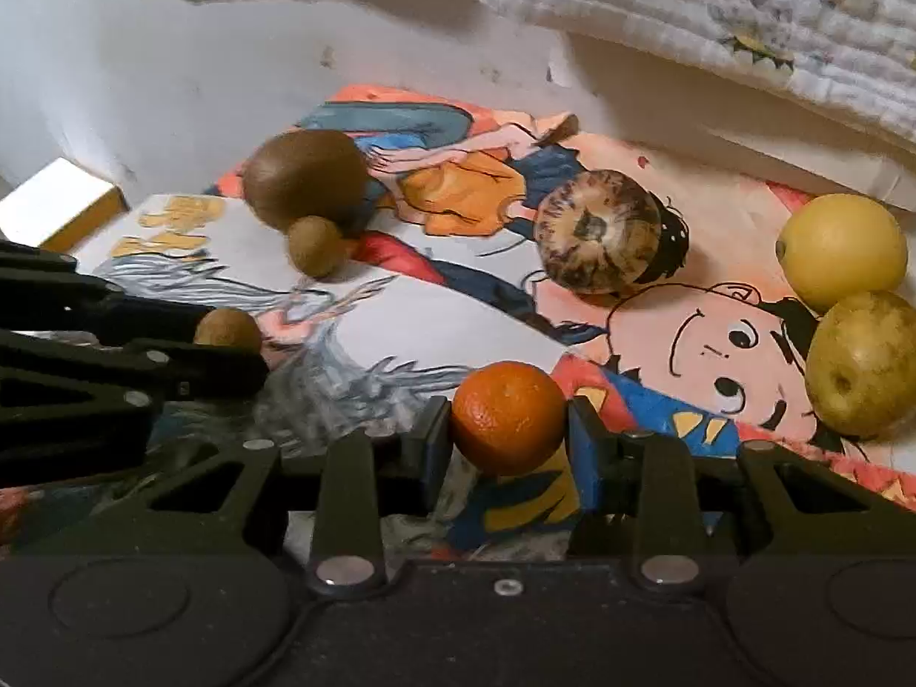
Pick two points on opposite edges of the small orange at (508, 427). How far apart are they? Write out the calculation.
Actual span: about 2.9 cm
Edges: (508, 361), (508, 475)
Span in pixels = 475 - 361 = 114 px
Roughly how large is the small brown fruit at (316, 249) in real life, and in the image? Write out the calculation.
Actual span: about 2.7 cm
Edges: (306, 217), (324, 276)
Span in pixels = sqrt((324 - 306)^2 + (276 - 217)^2) = 62 px
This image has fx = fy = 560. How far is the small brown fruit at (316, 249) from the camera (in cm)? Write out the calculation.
Distance from the camera = focal length * actual span / span in pixels = 560 * 2.7 / 62 = 24.4 cm
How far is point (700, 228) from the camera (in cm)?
27.3
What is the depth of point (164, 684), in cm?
3.2
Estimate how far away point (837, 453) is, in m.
0.170
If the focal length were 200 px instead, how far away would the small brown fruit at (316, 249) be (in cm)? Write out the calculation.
Distance from the camera = focal length * actual span / span in pixels = 200 * 2.7 / 62 = 8.7 cm
